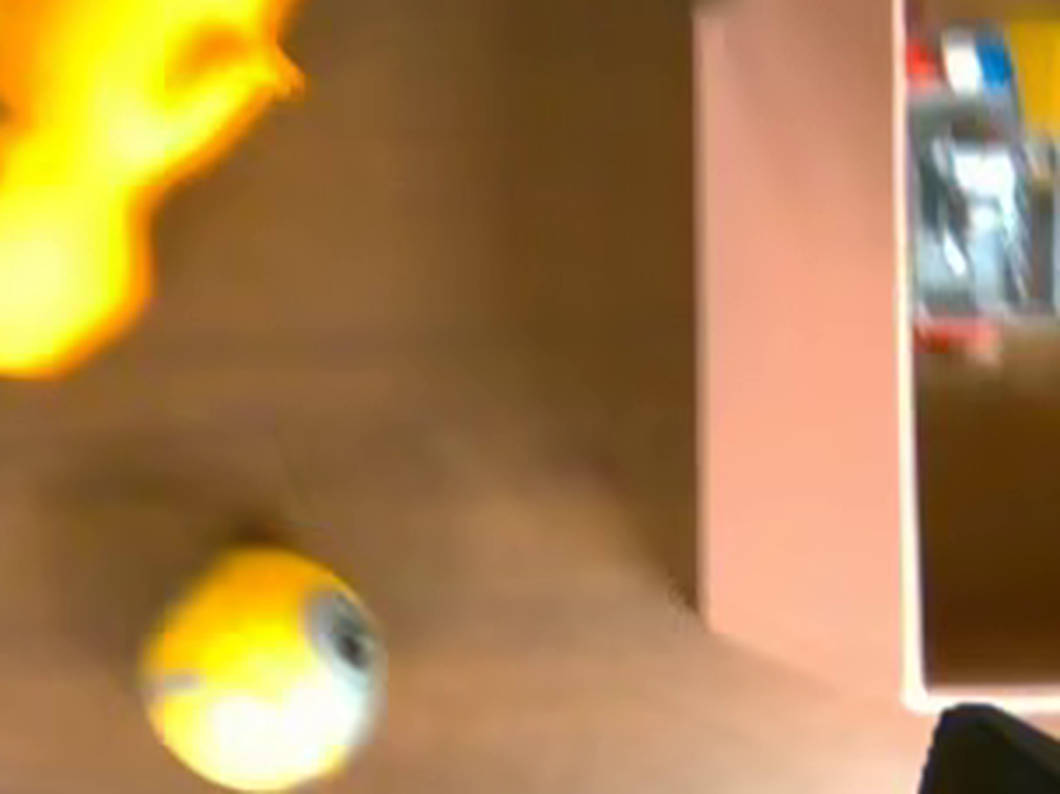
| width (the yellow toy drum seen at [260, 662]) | 5 centimetres |
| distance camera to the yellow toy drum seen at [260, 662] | 26 centimetres |
